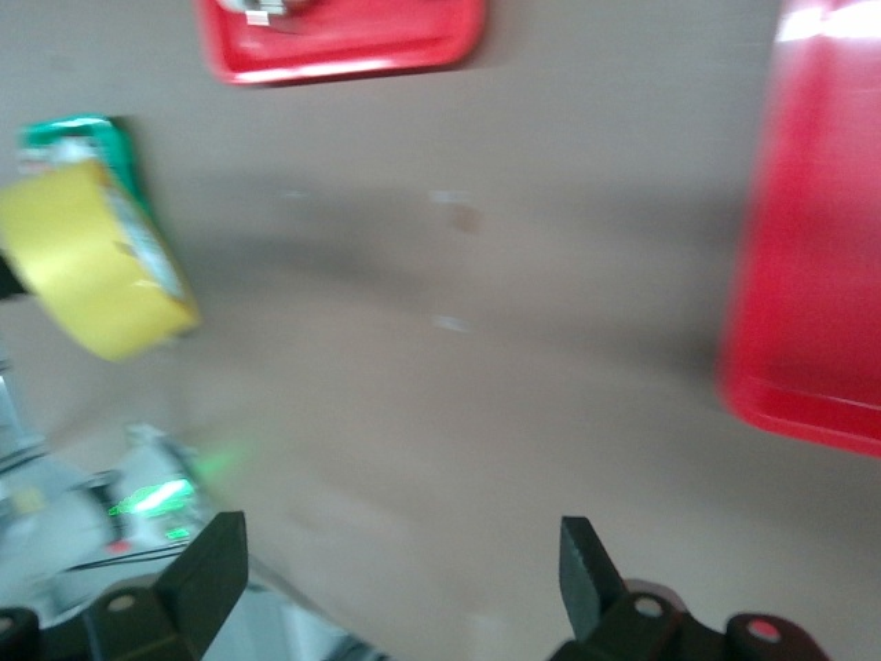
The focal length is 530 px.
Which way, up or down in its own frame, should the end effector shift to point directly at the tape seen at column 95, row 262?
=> up
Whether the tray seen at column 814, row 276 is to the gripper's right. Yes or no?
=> yes
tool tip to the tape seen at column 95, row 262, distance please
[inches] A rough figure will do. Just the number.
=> 9
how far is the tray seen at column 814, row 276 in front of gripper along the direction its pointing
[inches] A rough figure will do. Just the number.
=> 8
